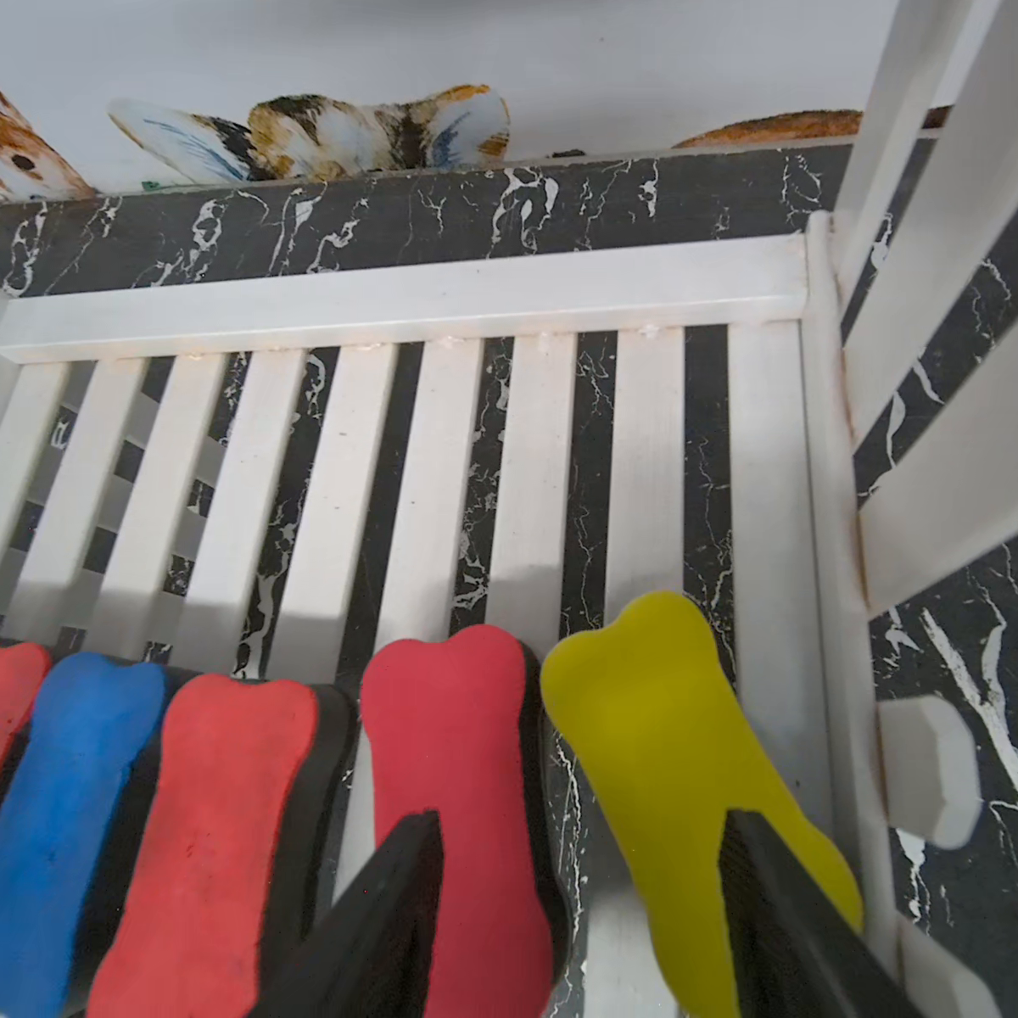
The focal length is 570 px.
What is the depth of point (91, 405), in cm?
19.6
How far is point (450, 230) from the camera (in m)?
0.38
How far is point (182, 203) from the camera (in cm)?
43.4
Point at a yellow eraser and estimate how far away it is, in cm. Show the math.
Location: (644, 708)
Endpoints: (619, 845), (769, 760)
Span in the image = sqrt((769 - 619)**2 + (845 - 760)**2) = 172 px
Physical span ~ 3.4 cm
Depth = focal length * physical span / span in the image = 570 * 3.4 / 172 = 11.3 cm
